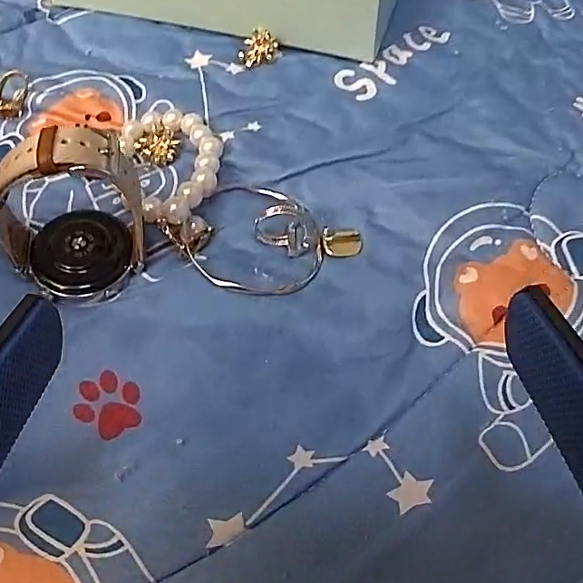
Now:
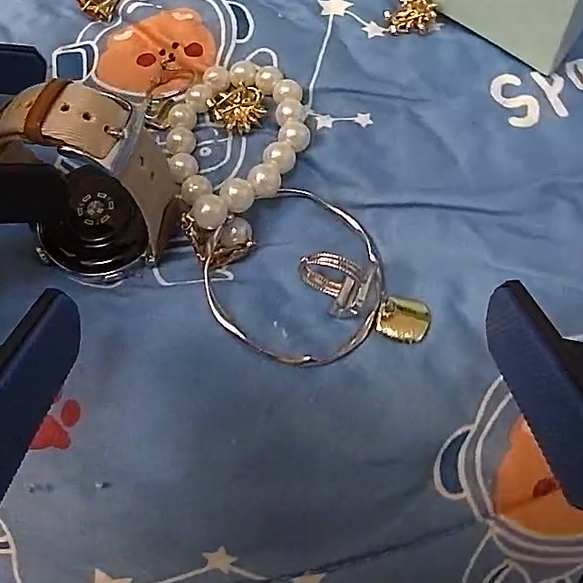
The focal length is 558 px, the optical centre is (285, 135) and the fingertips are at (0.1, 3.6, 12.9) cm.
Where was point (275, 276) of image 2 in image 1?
[236, 246]
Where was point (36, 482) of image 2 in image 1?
[123, 468]
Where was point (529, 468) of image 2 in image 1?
[482, 304]
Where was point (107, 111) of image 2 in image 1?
[94, 139]
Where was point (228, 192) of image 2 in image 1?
[184, 193]
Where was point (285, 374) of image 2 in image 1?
[278, 303]
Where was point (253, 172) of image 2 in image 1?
[194, 177]
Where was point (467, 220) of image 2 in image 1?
[356, 165]
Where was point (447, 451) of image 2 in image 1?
[417, 314]
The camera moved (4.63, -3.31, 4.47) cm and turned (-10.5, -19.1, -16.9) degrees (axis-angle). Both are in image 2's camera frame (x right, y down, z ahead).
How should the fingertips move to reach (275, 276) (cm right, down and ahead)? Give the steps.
In image 1: (236, 246)
Lens distortion: small
Corrected for the turn = (236, 246) rotated by (10.5, 19.1, 16.9) degrees = (406, 153)
Parallax in x = 406 - 275 = 131 px
Pixels from centre = 406 - 285 = 121 px
Depth = (focal length * move right - pixels from centre * move ahead) / parallax = (558 * 4.63 - 121 * 4.47) / 131 = (2583.54 - 540.87) / 131 = 2042.67 / 131 = 15.6 cm
Right of the camera = (x - centre x) * depth / focal length = (275 - 285) * 15.6 / 558 = -0.3 cm
Down from the camera = (y - centre y) * depth / focal length = (276 - 135) * 15.6 / 558 = 3.9 cm
Offset = (right, down, depth) - fingertips = (-0.3, 3.9, 15.6) - (0.1, 3.6, 12.9) = (-0.4, 0.3, 2.7) cm
If I closed now, would that point be between the fingertips? no
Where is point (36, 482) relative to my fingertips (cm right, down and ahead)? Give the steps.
In image 1: (123, 468)
Lens distortion: too large to triangulate
Estimated depth ~ 11.5 cm
Right of the camera ~ -6.5 cm
Down from the camera ~ 9.1 cm
Offset = (right, down, depth) - fingertips = (-6.5, 9.1, 11.5) - (0.1, 3.6, 12.9) = (-6.6, 5.5, -1.4) cm
If I closed now, would that point be between the fingertips? no
